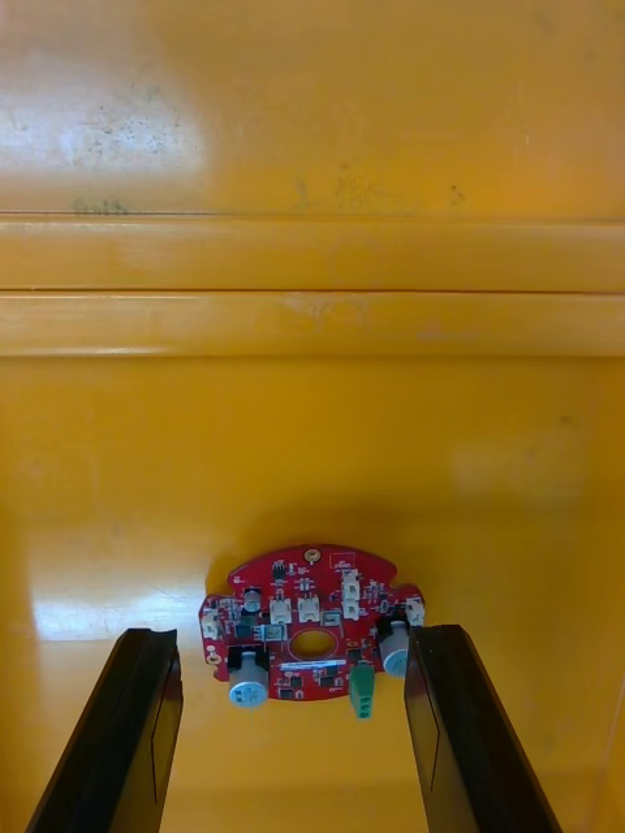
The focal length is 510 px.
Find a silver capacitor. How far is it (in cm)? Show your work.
Pixel: (250, 683)
Edges: (229, 679), (267, 679)
Apparent size = 267 - 229 = 38 px
Physical size ≈ 1.5 cm
Depth = focal length * physical size / apparent size = 510 * 1.5 / 38 = 20.1 cm
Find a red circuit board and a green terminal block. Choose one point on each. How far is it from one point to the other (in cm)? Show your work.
Red circuit board: at (283, 586), depth ≈ 19.9 cm
Green terminal block: at (361, 681), depth ≈ 21.8 cm
Offset across the image ≈ 5.8 cm
Depth offset = 21.8 - 19.9 = 1.9 cm
Total distance = sqrt(offset across the image^2 + depth offset^2) = sqrt(5.8^2 + 1.9^2) = 6.1 cm
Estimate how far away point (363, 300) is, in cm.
11.8
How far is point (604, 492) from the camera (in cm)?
21.0
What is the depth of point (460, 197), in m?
0.174
